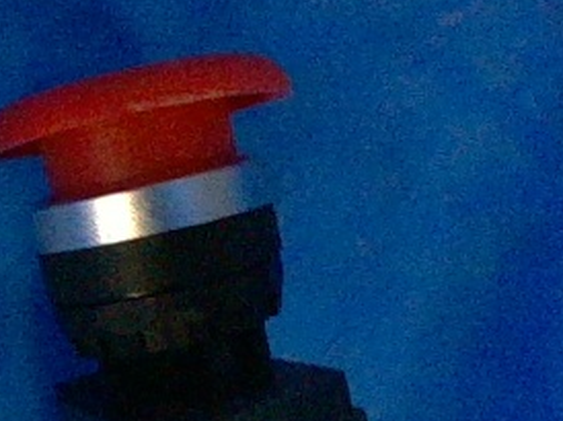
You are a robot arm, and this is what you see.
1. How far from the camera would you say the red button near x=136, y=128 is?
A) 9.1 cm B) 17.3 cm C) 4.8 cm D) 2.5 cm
A)
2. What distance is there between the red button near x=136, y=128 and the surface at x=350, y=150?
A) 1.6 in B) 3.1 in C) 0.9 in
B)
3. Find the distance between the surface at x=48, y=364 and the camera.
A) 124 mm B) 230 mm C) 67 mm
A)
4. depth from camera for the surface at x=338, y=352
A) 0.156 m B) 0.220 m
A)
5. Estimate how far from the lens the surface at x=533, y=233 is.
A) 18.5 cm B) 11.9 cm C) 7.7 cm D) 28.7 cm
A)
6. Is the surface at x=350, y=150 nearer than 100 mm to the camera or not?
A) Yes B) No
B)
